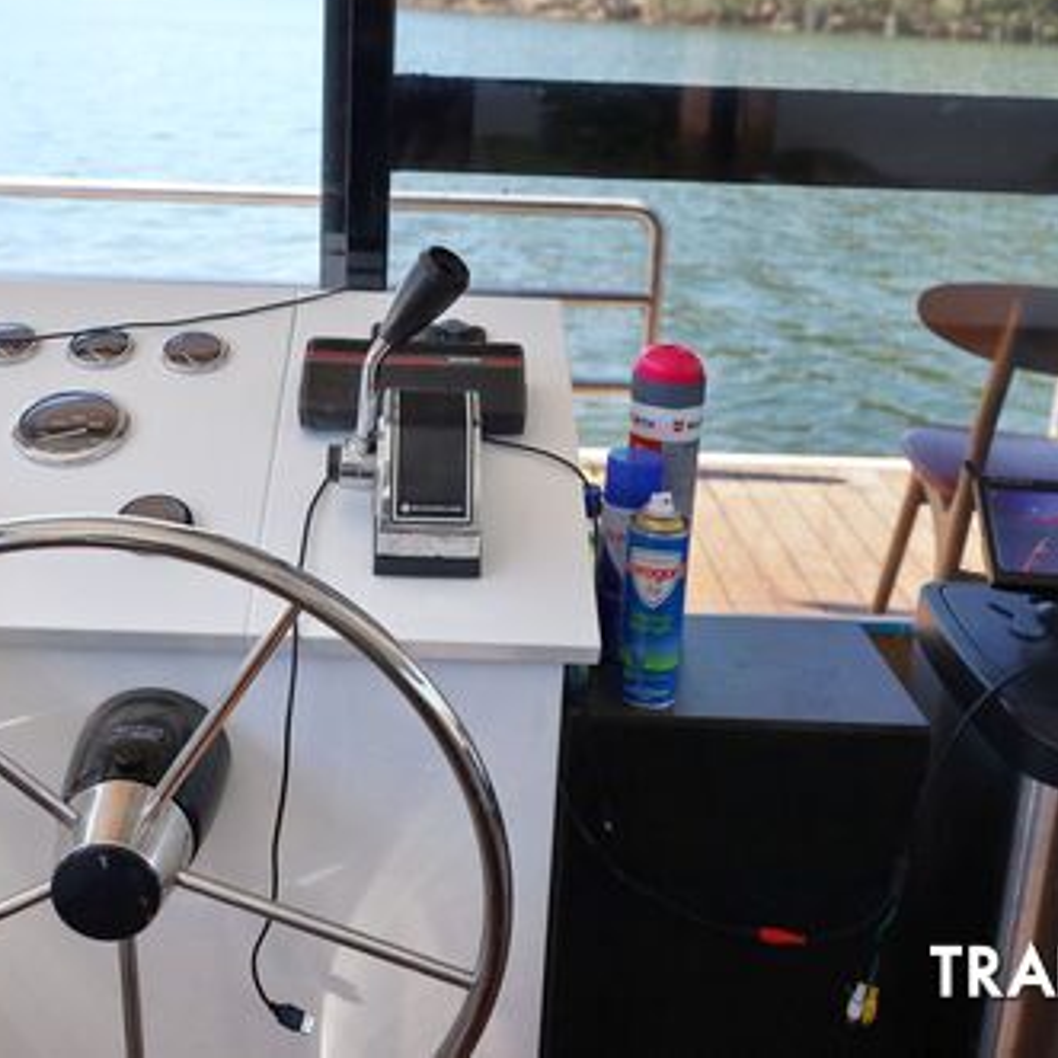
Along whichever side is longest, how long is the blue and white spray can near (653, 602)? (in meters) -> 0.20
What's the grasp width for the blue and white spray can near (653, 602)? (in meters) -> 0.06
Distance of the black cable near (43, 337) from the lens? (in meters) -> 1.64
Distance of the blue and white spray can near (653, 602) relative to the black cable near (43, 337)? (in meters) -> 0.63
